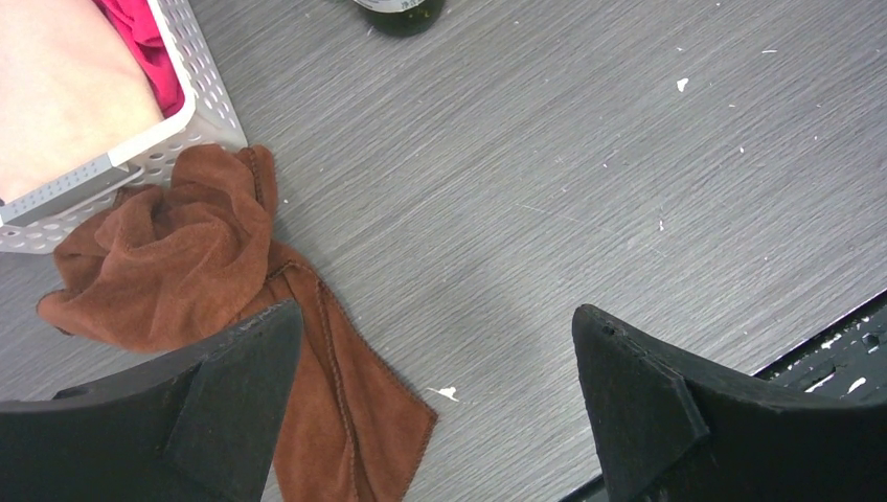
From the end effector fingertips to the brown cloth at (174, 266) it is 21 cm.
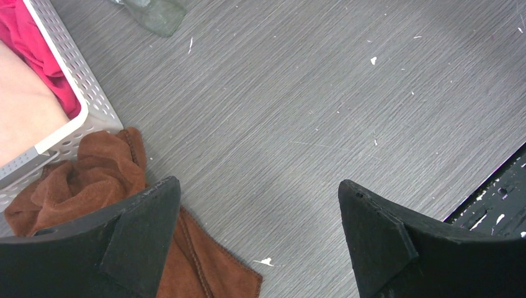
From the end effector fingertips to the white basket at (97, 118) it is 23 cm.
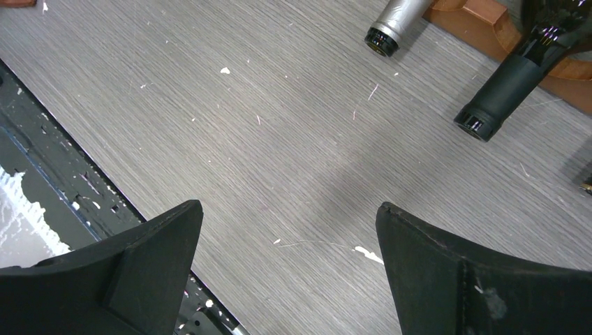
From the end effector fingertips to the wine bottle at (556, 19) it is 21 cm.
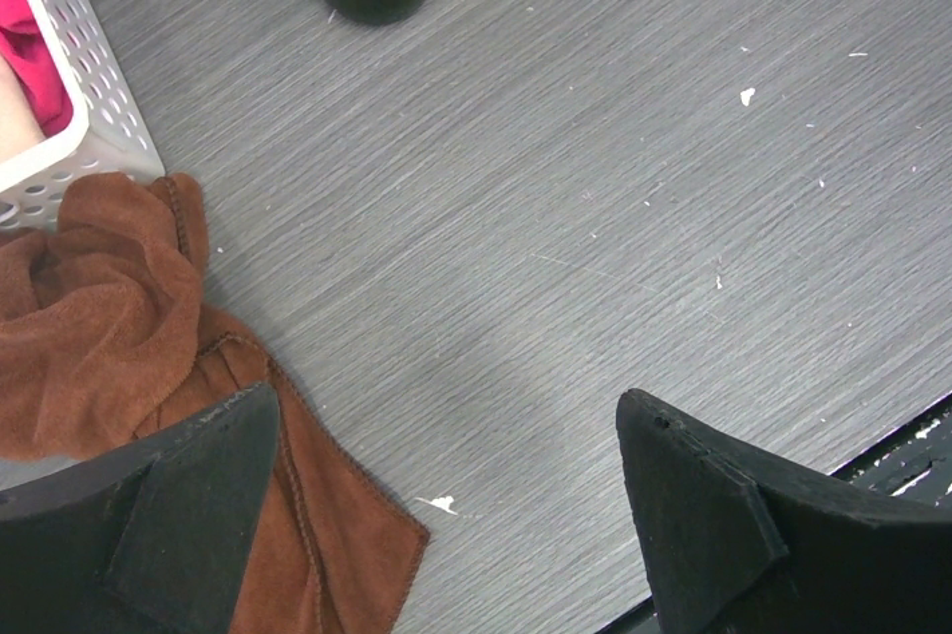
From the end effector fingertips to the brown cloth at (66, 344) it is 21 cm.
